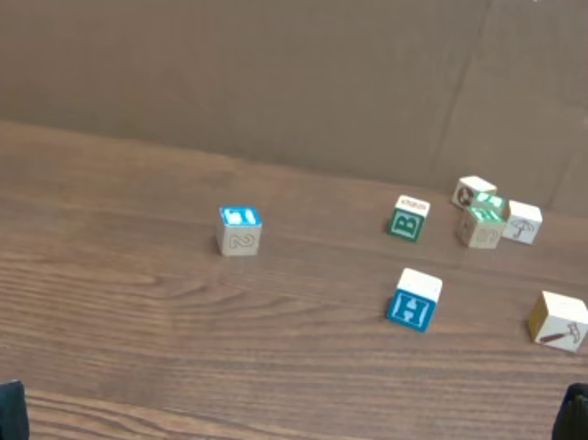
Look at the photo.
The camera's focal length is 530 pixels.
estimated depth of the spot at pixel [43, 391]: 29 cm
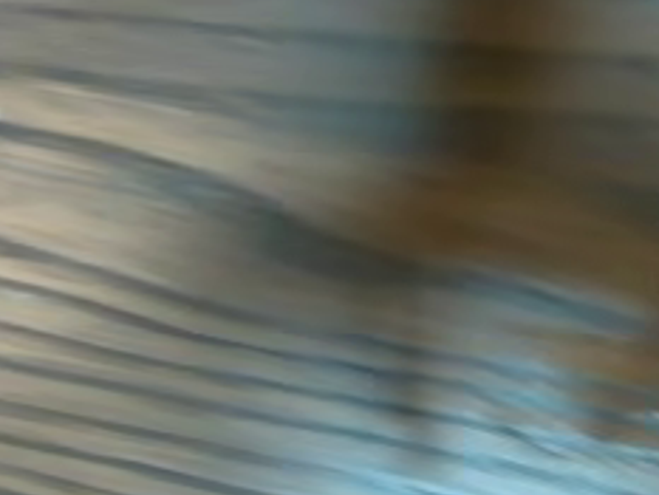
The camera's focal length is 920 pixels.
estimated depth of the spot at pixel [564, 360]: 11 cm
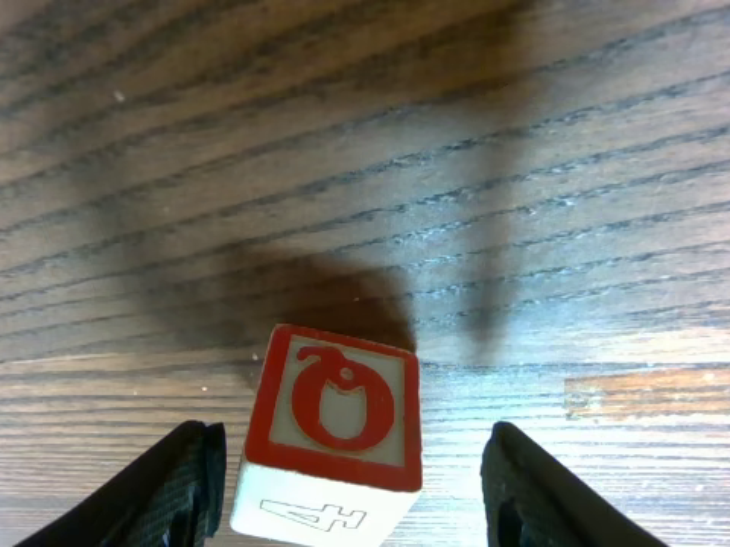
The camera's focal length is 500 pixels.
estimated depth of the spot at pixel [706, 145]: 7 cm
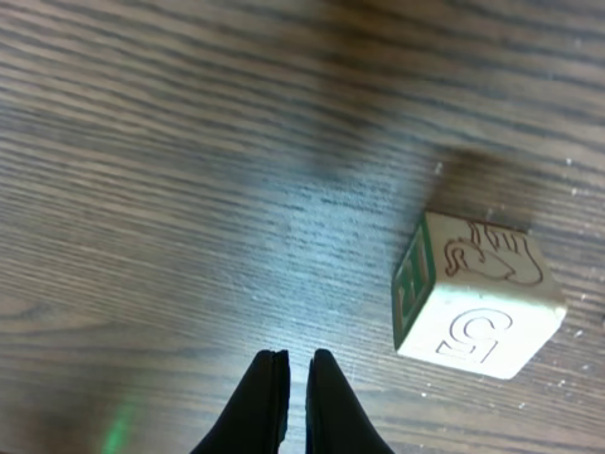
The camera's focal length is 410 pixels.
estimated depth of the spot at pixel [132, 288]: 15 cm
